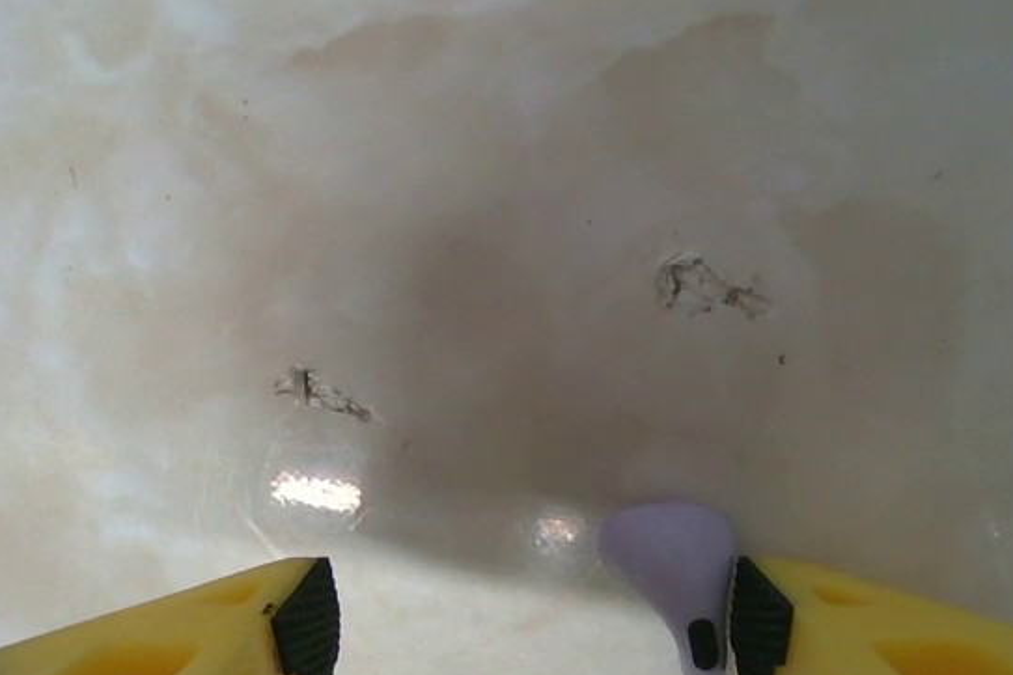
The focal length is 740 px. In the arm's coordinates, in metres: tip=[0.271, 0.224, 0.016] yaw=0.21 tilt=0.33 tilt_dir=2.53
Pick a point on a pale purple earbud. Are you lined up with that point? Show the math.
Pale purple earbud: at (666, 567)
Spot straight below the gripper: (549, 560)
Offset right in the picture ≈ 0.016 m
Offset up in the picture ≈ 0.001 m
Picture right, in the arm's axes = (cos(yaw), sin(yaw)) = (cos(0.21), sin(0.21)) = (0.978, 0.208)
Picture up, in the arm's axes = (-sin(yaw), cos(yaw)) = (-0.208, 0.978)
Move = offset right · picture right + offset up · picture up = 0.016 · (0.978, 0.208) + 0.001 · (-0.208, 0.978) = (0.015, 0.004) m
Target = tip + move = (0.271, 0.224) + (0.015, 0.004) = (0.286, 0.228) m
Length of the move = √(0.015² + 0.004²) = 0.016 m
Lined up (within 0.02 m)? 0.016 < 0.02, so yes
